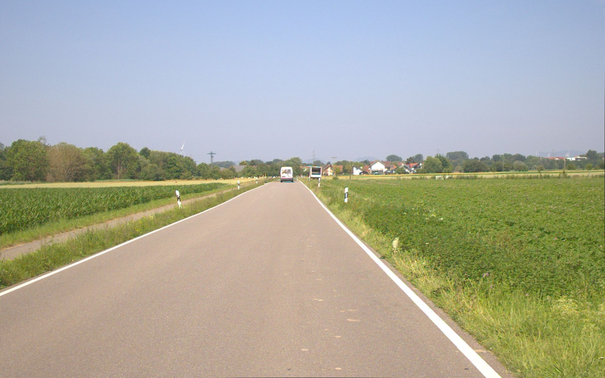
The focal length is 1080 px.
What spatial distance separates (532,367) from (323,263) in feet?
33.7

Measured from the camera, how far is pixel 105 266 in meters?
19.3

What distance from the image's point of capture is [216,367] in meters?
8.41

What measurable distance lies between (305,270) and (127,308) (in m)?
4.86

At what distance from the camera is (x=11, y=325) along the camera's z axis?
38.3 ft

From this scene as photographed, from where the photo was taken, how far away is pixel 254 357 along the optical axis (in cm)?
897

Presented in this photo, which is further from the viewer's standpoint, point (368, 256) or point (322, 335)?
point (368, 256)

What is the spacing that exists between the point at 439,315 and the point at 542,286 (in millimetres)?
1148

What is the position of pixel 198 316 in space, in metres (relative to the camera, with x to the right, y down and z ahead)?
(-1.10, 1.40, 11.64)

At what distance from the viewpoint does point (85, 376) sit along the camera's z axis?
27.3ft

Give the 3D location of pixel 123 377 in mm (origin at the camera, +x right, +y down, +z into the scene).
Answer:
(-1333, 1445, 8153)

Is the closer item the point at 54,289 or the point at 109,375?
the point at 109,375

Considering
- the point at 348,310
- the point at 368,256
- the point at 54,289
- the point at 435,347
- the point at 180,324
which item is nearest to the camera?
the point at 435,347

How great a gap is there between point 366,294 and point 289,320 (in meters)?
2.64

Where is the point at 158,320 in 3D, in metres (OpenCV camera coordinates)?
(-1.50, 1.42, 11.40)

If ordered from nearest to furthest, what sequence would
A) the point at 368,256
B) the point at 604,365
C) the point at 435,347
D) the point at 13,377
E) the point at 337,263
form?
the point at 604,365 → the point at 13,377 → the point at 435,347 → the point at 337,263 → the point at 368,256

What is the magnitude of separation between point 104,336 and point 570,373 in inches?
184

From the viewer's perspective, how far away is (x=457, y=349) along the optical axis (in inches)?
373

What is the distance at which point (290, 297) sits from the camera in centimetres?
1346

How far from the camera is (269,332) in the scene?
1035 centimetres

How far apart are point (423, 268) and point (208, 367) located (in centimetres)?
782

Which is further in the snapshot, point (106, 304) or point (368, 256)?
point (368, 256)

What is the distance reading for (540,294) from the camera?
11.4 metres
